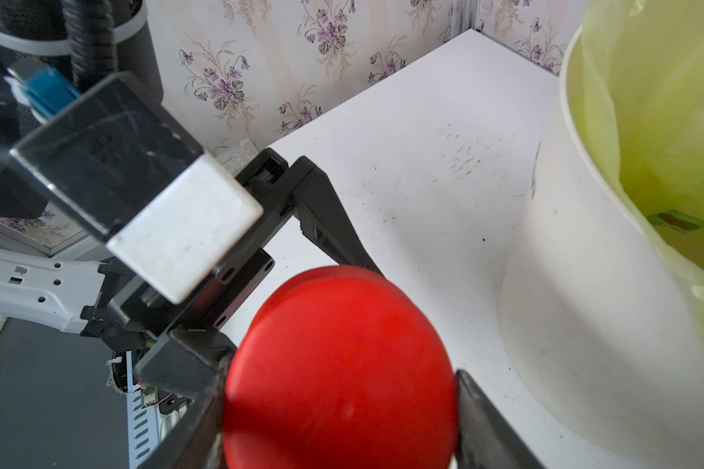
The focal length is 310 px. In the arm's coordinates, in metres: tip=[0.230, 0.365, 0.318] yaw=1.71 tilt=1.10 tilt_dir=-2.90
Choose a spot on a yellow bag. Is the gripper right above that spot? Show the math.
Yellow bag: at (675, 109)
Going straight down, the gripper lands at: (346, 387)
Gap right in the picture ≈ 0.239 m
Gap up in the picture ≈ 0.186 m
Picture right, in the arm's axes = (cos(yaw), sin(yaw)) = (cos(1.71), sin(1.71)) = (-0.139, 0.990)
Picture up, in the arm's axes = (-sin(yaw), cos(yaw)) = (-0.990, -0.139)
Move = gap right × picture right + gap up × picture up = 0.239 × (-0.139, 0.990) + 0.186 × (-0.990, -0.139) = (-0.217, 0.211) m
Goal = tip + move = (0.230, 0.365) + (-0.217, 0.211) = (0.013, 0.576) m
Distance to move = √((-0.217)² + 0.211²) = 0.303 m
Lined up (within 0.02 m)? 0.303 ≥ 0.02, so no
